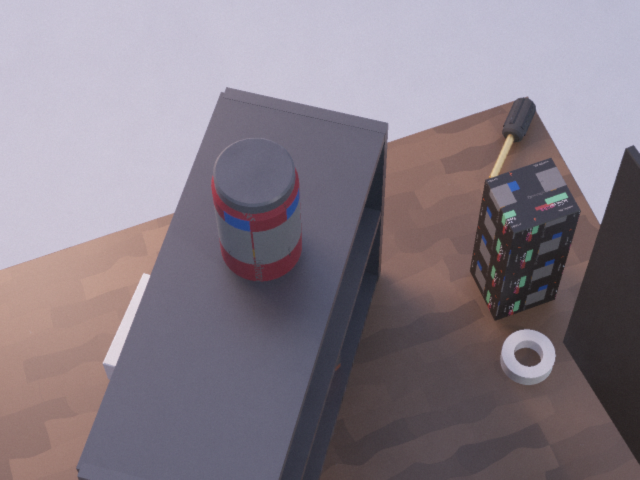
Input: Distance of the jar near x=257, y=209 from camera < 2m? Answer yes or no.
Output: yes
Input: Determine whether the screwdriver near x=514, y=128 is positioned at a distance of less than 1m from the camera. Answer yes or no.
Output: no
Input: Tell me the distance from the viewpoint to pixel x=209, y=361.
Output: ~1.20m
